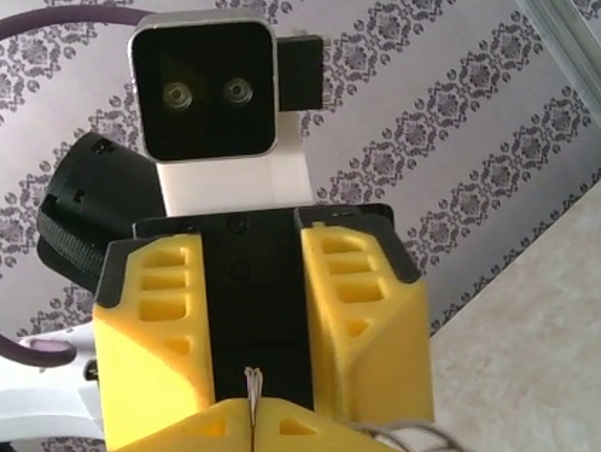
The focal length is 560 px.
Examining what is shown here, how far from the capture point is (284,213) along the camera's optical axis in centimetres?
17.9

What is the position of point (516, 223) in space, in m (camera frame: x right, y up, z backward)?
(0.317, 0.003, -0.853)

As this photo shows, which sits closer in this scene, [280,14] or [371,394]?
[371,394]

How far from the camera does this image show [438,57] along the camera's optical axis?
0.774 metres

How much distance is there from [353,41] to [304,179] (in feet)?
1.965

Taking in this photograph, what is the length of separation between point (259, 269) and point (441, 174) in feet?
2.196

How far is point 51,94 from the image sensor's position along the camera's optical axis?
25.98 inches

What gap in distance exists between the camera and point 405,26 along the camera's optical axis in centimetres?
75.4

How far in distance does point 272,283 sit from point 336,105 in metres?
0.601

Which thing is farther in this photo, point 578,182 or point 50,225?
point 578,182

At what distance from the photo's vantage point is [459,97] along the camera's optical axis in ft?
2.602

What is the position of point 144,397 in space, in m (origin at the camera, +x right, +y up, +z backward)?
(-0.032, -0.035, -0.113)

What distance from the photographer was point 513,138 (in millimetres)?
825

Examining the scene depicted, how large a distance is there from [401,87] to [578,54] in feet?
0.835

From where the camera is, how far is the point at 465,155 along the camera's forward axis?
2.666 ft

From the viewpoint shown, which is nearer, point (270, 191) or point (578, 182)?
point (270, 191)

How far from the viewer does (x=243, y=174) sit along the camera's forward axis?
0.186 meters
